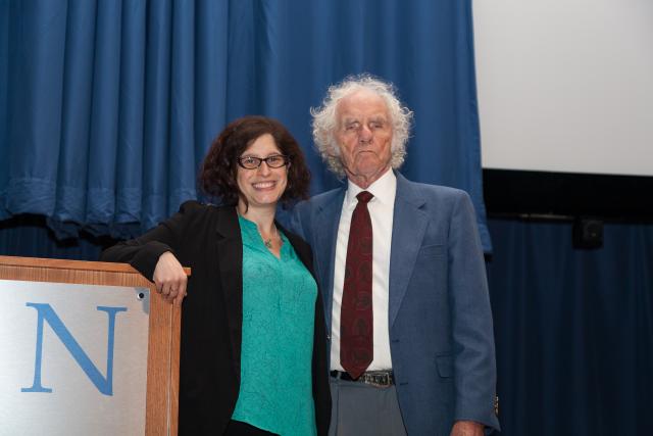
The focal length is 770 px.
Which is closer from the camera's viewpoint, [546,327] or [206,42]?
[206,42]

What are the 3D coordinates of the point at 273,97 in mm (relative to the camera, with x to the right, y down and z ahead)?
(-199, -457, 2922)

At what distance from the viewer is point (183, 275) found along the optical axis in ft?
5.23

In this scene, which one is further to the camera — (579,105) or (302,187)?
(579,105)

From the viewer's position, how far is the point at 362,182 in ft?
7.41

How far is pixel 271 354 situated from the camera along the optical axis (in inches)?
69.6

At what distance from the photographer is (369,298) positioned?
2.05 metres

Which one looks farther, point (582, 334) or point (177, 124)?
point (582, 334)

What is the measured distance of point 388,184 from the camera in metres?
2.26

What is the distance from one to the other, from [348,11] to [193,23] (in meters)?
0.65

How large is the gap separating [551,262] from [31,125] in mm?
2397

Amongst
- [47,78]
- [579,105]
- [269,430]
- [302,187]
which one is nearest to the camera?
[269,430]

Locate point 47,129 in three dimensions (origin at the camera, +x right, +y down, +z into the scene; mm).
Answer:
(-949, -302, 2619)

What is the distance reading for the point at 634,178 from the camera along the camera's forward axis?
328 cm

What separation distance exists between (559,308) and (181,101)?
80.7 inches

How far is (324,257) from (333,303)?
0.15m

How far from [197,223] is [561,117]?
6.37 ft

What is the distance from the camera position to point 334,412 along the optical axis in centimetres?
203

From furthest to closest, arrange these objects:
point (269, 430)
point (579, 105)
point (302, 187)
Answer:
1. point (579, 105)
2. point (302, 187)
3. point (269, 430)

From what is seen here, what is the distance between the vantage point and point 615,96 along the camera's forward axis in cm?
329

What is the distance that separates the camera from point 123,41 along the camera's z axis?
2775 mm

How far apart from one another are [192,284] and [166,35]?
1339mm

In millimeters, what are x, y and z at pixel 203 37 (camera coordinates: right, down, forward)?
(-457, -671, 2859)
